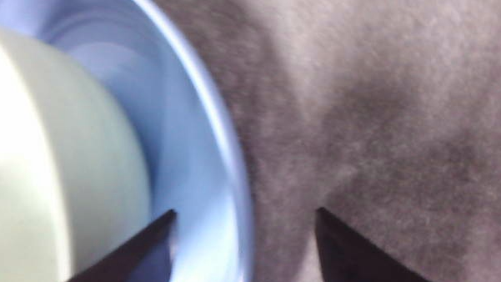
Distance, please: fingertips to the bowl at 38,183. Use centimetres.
11.0cm, roughly.
